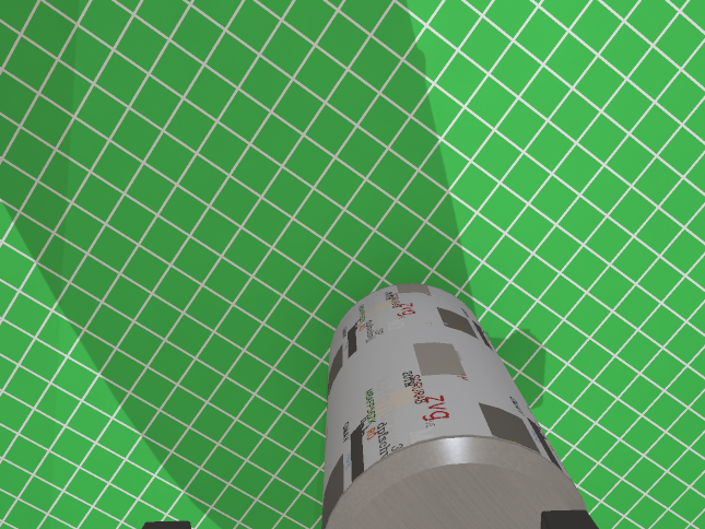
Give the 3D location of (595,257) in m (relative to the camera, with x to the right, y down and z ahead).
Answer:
(0.100, -0.003, 0.251)

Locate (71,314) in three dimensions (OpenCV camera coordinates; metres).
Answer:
(-0.115, 0.020, 0.253)

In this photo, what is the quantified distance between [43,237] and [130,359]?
0.06 metres

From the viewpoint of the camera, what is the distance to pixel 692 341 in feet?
0.86

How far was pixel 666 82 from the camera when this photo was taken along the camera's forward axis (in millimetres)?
232

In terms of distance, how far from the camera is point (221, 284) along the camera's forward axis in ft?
0.82

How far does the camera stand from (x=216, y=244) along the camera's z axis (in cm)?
24.6

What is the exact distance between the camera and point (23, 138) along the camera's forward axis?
234 millimetres

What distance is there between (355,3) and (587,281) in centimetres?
14.3

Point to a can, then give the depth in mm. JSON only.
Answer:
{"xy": [431, 438], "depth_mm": 140}

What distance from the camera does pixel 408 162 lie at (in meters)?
0.24

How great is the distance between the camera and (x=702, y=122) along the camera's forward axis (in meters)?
0.24

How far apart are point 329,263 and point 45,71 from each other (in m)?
0.13

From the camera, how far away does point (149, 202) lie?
0.792 ft

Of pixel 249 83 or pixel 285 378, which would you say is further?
pixel 285 378

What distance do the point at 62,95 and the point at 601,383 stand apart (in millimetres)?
248

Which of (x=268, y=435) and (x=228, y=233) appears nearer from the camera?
(x=228, y=233)
